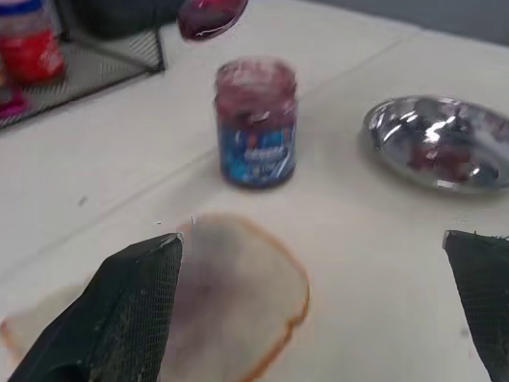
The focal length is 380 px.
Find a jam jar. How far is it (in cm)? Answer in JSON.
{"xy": [255, 88], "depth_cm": 24.3}
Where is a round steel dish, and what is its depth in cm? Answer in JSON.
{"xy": [451, 145], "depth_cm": 33.0}
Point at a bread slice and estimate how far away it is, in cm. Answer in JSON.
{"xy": [241, 299], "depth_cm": 19.6}
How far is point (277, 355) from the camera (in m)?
0.19
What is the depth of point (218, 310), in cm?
19.1
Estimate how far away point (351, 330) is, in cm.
19.9
